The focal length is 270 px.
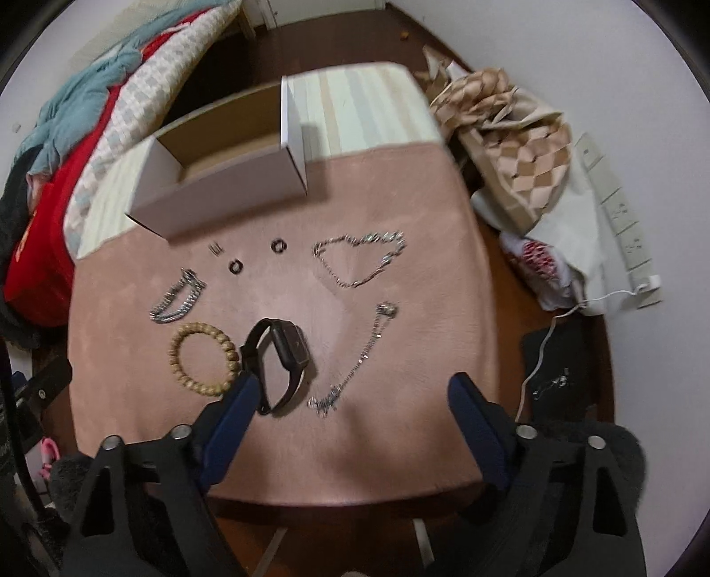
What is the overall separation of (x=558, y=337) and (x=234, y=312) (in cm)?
73.6

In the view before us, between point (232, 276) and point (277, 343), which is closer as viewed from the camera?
point (277, 343)

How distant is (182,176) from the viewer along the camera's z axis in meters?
0.281

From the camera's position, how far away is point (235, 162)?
0.615ft

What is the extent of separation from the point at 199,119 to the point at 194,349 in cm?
26.0

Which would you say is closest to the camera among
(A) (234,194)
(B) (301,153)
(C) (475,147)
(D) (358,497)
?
(D) (358,497)

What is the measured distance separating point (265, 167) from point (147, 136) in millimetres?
583

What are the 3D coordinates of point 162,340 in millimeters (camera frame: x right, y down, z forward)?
(-200, 40, 234)

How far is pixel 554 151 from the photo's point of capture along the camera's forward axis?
0.445 metres

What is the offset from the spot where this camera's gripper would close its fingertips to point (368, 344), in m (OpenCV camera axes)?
(0.010, -0.003, 0.084)

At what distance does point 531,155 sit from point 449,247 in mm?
541

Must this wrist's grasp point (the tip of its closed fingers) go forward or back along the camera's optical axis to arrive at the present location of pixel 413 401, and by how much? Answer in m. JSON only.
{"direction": "forward", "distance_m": 0.069}

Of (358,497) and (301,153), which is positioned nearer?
(358,497)

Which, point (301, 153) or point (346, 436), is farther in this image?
point (301, 153)

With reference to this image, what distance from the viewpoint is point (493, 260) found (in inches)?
26.10

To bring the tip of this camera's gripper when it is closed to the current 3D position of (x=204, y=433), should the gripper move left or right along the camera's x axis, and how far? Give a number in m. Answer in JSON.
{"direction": "left", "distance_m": 0.046}

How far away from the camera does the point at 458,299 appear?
0.213 m

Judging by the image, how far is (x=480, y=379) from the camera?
0.199m

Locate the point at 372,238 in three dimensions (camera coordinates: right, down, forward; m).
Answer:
(0.017, -0.055, 0.232)

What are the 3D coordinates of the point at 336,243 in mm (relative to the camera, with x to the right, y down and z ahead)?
(-15, -51, 235)

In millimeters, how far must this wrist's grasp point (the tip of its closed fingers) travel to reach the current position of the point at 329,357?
87

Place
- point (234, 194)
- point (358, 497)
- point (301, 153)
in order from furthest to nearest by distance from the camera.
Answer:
point (301, 153) > point (234, 194) > point (358, 497)

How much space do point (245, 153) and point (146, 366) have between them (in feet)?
0.884

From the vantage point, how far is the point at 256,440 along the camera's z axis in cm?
20.2

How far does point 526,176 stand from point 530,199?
6.8 cm

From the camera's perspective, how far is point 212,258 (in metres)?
0.247

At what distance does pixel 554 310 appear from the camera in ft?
1.950
